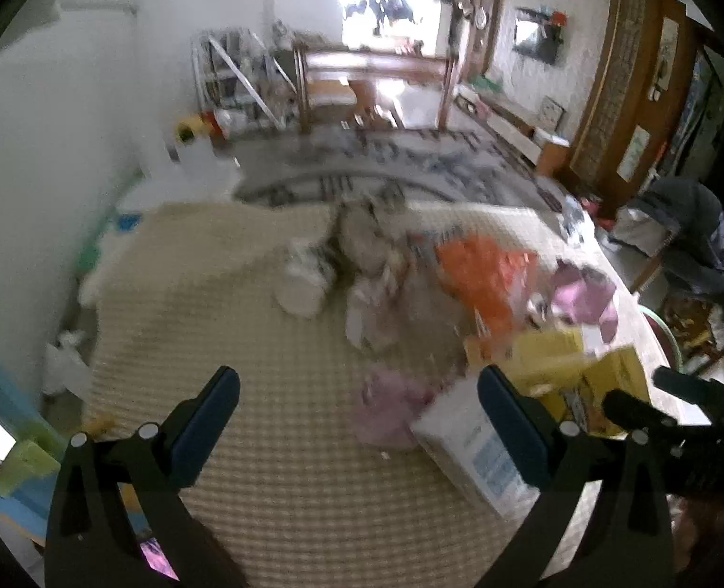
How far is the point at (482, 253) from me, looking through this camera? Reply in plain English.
The estimated depth of the point at (482, 253) from the camera is 8.3 inches.

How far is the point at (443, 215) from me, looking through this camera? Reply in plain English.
The estimated depth of the point at (443, 215) from the camera is 16.1 inches.

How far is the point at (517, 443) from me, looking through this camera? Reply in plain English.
The estimated depth of the point at (517, 443) from the camera is 2.8 inches.

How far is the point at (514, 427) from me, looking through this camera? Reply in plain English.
The estimated depth of the point at (514, 427) from the camera is 2.9 inches.

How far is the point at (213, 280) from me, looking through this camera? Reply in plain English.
The estimated depth of the point at (213, 280) from the camera is 11.3 inches.

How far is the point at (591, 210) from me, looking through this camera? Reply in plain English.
The estimated depth of the point at (591, 210) from the camera is 68.8 inches.

